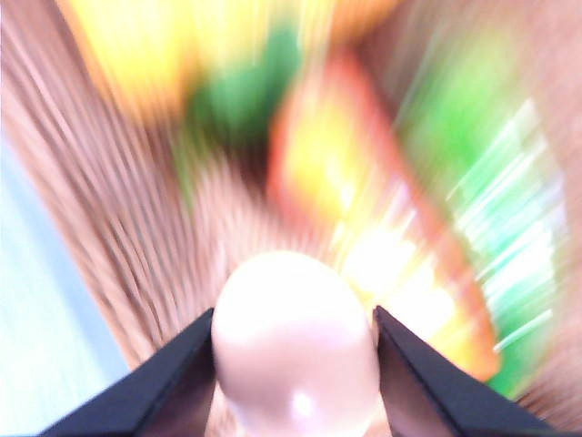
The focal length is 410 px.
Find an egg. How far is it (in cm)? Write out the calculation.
Pixel: (293, 341)
Opposite edges: (213, 344), (373, 344)
Apparent size = 373 - 213 = 160 px
Actual size ≈ 4.0 cm
Distance = focal length * actual size / apparent size = 410 * 4.0 / 160 = 10.2 cm
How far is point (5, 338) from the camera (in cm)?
22.0
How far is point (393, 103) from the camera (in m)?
0.18
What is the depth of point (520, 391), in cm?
20.4
